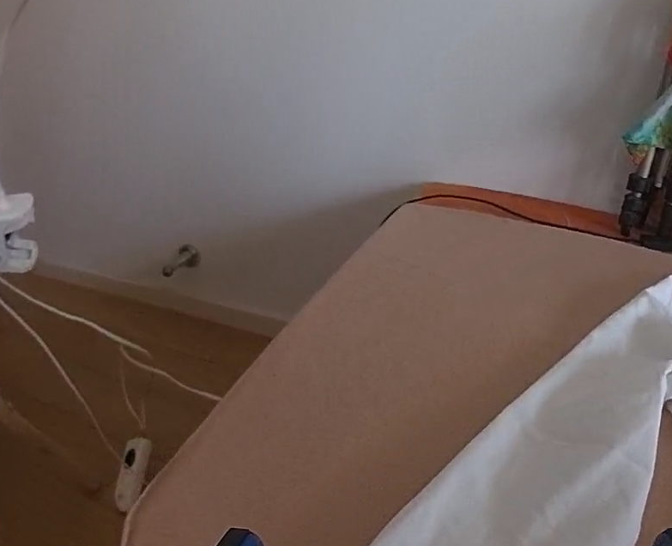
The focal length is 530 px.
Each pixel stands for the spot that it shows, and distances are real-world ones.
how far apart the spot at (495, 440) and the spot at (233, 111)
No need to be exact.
69 cm
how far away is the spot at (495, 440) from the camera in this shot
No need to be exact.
29 cm
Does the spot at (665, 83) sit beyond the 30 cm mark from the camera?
Yes
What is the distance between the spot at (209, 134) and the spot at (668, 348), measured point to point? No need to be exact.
76 cm
